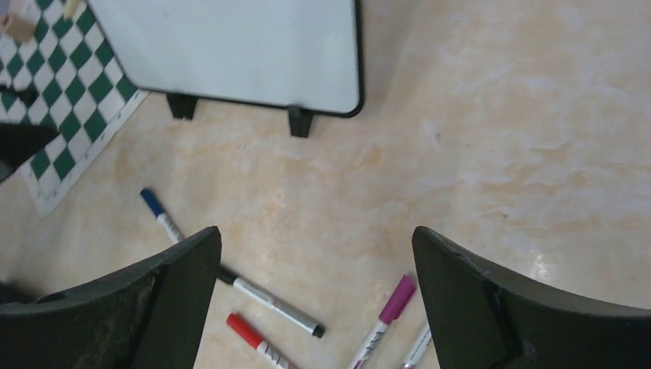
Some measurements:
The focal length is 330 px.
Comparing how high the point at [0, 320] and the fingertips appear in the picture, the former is lower.
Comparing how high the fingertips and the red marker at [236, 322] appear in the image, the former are higher.
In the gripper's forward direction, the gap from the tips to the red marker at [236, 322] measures 2.6 cm.
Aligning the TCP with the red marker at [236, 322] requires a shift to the left.
